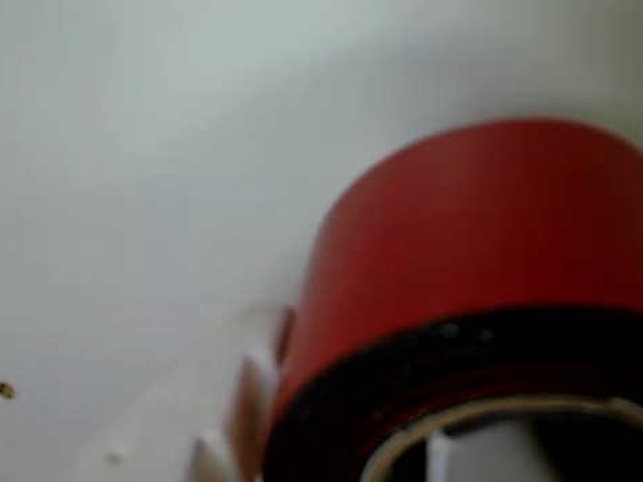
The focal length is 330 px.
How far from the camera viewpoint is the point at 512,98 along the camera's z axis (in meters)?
0.076

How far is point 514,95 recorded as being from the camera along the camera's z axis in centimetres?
7.6

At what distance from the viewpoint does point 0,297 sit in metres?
0.104

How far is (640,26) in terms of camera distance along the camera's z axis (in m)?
0.069

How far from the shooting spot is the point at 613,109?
7.4 centimetres

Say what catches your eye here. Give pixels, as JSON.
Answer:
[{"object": "red roll", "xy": [515, 240]}]
